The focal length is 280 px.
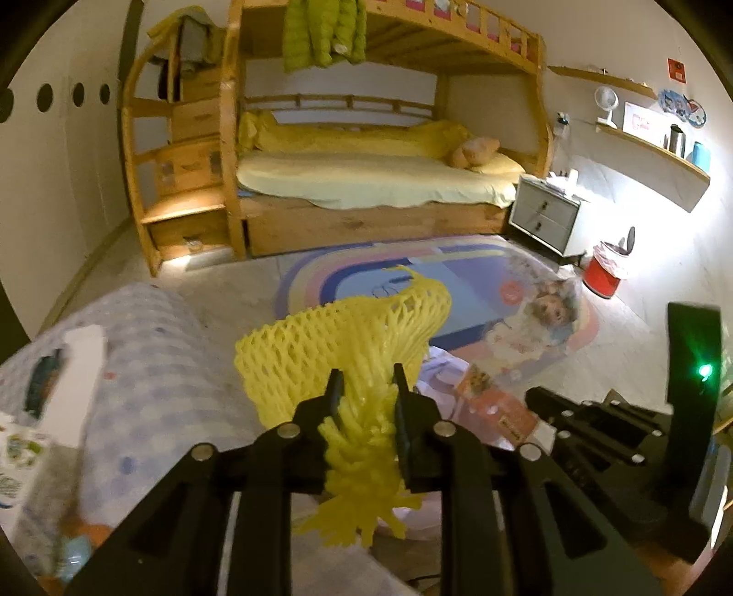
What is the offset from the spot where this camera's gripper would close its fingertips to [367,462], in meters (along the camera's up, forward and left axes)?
(-0.014, -0.050, -0.001)

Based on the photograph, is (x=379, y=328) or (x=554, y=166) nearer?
(x=379, y=328)

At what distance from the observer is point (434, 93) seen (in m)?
2.163

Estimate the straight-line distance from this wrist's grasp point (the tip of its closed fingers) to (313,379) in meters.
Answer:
0.027

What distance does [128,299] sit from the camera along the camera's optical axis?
10.17 inches

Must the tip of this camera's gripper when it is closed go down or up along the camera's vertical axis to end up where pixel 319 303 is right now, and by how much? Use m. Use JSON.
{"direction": "up", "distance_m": 0.058}

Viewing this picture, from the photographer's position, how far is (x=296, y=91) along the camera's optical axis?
1.797m

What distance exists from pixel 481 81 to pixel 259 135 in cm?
189.3

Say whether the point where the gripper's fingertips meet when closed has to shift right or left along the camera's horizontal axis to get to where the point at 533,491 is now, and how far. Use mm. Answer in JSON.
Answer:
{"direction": "right", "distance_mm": 41}

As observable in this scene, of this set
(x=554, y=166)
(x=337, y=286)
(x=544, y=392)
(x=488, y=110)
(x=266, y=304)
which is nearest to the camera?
(x=544, y=392)

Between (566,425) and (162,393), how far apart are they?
284 mm

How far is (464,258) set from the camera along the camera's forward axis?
129.9cm

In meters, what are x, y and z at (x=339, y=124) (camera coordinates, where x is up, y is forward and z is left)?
(1.658, 2.118, 0.233)

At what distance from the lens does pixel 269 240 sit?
1.143 meters

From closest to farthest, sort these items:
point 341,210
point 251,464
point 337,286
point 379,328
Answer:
point 251,464
point 379,328
point 337,286
point 341,210

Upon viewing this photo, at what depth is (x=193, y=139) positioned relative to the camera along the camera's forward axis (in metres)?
1.145

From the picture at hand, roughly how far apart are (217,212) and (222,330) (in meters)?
0.617

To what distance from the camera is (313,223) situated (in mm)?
1167

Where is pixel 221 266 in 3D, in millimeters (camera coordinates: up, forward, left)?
(191, 1117, 631)

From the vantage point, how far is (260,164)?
3.404 feet

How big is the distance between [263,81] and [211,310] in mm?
2073

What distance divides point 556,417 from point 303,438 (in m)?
0.158

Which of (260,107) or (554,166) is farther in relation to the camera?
(260,107)

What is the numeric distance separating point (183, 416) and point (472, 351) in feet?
2.630

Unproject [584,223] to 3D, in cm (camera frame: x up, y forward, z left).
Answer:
(47.7, 114.8, -119.9)

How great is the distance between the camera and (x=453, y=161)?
174.1 cm

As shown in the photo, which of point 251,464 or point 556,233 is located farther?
point 556,233
